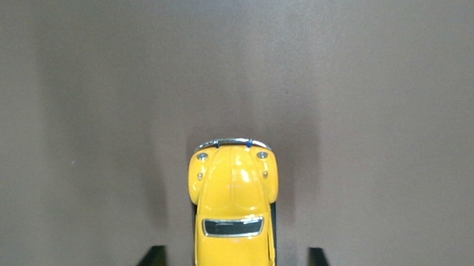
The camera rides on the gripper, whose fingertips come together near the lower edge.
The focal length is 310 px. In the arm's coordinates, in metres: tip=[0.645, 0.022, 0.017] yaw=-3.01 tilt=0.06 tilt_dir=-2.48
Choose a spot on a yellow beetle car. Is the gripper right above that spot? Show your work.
Yellow beetle car: pixel (232, 171)
Going straight down, the gripper lands at: (239, 259)
Offset right in the image ≈ -0.003 m
Offset up in the image ≈ 0.048 m
Image right, in the arm's axes = (cos(yaw), sin(yaw)) = (cos(-3.01), sin(-3.01)) = (-0.991, -0.131)
Image up, in the arm's axes = (-sin(yaw), cos(yaw)) = (0.131, -0.991)
Move = offset right × image right + offset up × image up = -0.003 × (-0.991, -0.131) + 0.048 × (0.131, -0.991) = (0.009, -0.047) m
New position = tip + move = (0.645, 0.022) + (0.009, -0.047) = (0.654, -0.025) m
Distance to move = √(0.009² + (-0.047)²) = 0.048 m
Lined up (within 0.02 m)? 0.048 ≥ 0.02, so no
